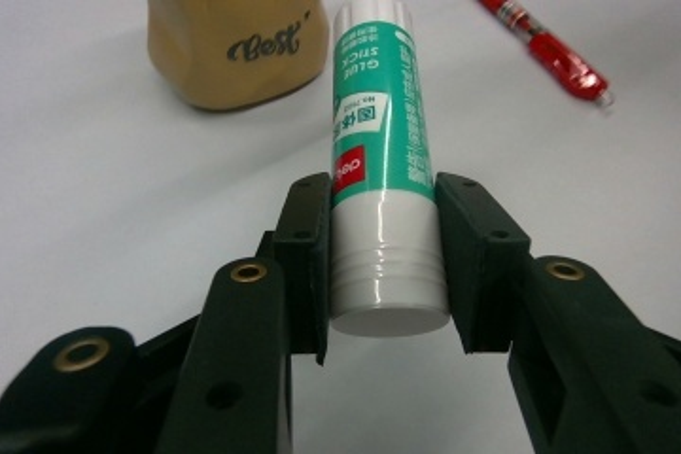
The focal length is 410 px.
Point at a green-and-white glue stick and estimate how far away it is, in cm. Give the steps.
Pixel: (371, 142)
Edges: (333, 168), (430, 168)
Size in pixels = 430 - 333 = 97 px
Physical size ≈ 2.1 cm
Depth = focal length × physical size / size in pixels = 410 × 2.1 / 97 = 8.9 cm
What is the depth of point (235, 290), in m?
0.068
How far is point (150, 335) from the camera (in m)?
0.135
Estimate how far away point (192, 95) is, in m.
0.184
